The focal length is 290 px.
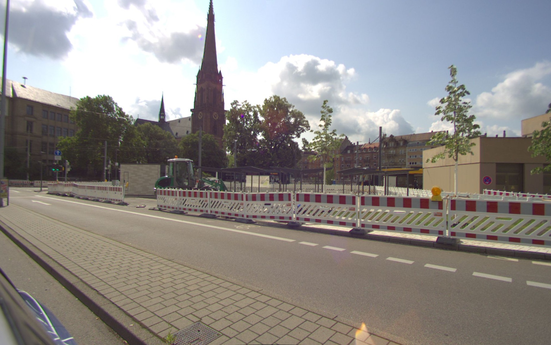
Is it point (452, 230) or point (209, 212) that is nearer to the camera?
point (452, 230)

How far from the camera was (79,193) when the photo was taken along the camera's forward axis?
75.2 ft

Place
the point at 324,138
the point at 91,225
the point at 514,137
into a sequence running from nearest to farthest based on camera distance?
the point at 91,225
the point at 324,138
the point at 514,137

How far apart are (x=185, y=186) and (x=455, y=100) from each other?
44.8 ft

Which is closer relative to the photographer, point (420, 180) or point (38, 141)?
point (420, 180)

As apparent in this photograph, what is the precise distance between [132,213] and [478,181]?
21591 millimetres

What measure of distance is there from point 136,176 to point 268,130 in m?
39.8

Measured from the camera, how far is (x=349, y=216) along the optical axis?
14.4 meters

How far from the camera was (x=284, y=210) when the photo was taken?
1397cm

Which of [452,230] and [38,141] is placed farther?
[38,141]

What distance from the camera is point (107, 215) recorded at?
1206 centimetres

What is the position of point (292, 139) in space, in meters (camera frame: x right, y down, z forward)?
(4.91, -7.08, 65.37)

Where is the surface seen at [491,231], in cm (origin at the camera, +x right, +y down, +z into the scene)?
(738, 193, 959)

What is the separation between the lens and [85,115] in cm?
6545

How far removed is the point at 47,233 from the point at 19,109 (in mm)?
81343

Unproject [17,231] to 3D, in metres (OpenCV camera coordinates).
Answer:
(-6.53, 1.49, 7.36)

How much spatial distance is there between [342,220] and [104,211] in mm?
11343

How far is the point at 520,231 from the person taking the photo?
10.2 m

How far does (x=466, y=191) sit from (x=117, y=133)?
6685cm

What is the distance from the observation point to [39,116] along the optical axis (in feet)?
232

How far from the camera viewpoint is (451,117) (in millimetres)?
11136

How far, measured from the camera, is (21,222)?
871 cm

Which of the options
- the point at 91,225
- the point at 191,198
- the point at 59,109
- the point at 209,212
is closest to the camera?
the point at 91,225
